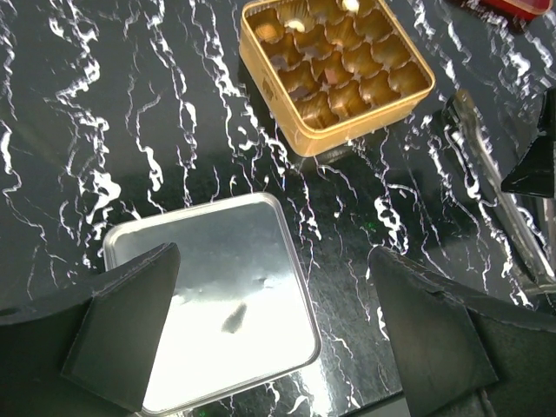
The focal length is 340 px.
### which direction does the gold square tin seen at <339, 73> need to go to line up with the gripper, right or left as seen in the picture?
Left

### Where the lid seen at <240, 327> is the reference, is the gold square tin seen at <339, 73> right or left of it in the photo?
Right

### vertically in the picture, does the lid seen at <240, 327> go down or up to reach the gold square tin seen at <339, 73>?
Up

